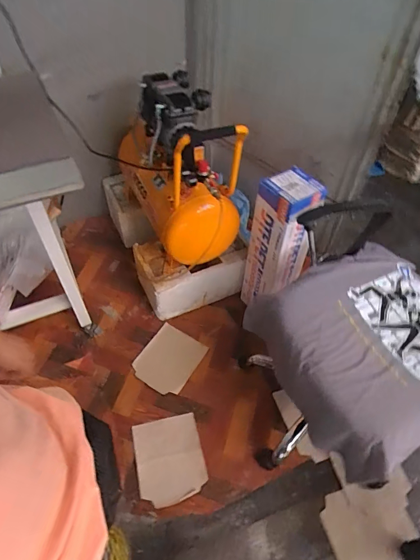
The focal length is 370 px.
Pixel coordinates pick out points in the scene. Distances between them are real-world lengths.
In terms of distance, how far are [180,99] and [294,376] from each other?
981 millimetres

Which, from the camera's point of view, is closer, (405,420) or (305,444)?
(405,420)

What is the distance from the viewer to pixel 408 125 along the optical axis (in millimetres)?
2265

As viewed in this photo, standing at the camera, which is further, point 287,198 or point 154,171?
point 154,171

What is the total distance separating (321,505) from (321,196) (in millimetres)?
1033

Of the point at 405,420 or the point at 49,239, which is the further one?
the point at 49,239

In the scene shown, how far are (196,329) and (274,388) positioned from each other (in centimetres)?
47.6

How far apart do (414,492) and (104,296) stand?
1466 millimetres

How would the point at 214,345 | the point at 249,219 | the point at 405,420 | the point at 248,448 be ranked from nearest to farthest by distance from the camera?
1. the point at 405,420
2. the point at 248,448
3. the point at 214,345
4. the point at 249,219

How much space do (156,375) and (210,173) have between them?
809 mm

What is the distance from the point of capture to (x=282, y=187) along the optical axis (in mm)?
1232

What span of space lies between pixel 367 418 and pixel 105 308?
1187mm

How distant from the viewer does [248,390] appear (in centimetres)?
140.1

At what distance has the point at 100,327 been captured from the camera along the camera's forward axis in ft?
5.18

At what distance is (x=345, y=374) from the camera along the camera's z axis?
3.213 ft

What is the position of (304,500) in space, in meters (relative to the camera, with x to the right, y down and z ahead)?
(0.314, 0.735, 1.244)

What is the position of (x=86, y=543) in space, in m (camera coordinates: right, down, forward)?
(-0.128, 0.273, 0.386)

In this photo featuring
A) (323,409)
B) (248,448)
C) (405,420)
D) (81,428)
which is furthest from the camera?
(248,448)

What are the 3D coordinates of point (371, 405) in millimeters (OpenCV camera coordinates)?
(400, 312, 924)

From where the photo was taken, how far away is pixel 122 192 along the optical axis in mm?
1795

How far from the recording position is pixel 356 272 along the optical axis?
1.16m

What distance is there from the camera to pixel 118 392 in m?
1.46

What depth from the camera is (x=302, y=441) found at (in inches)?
52.33
